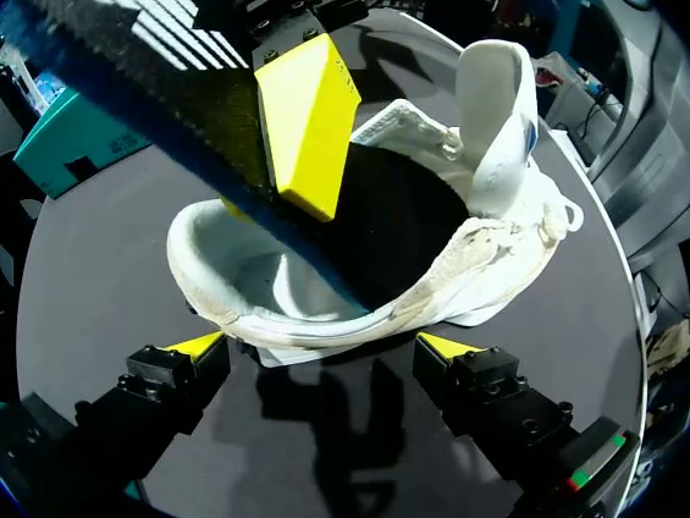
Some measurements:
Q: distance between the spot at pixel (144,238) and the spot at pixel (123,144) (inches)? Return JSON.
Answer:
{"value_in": 7.2}
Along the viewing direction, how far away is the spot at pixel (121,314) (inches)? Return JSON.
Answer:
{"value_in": 7.0}
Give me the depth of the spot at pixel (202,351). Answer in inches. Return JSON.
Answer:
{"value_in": 3.3}
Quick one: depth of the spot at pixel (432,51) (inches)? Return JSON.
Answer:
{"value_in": 15.0}
